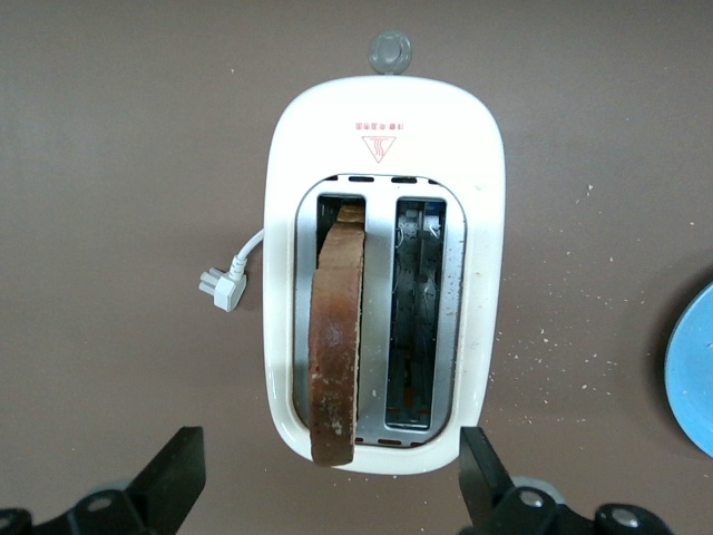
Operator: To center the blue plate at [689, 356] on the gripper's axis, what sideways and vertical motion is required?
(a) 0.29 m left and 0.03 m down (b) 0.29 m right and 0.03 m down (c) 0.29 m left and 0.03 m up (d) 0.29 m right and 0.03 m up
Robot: b
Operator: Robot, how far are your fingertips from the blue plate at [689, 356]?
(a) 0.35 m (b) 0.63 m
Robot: a
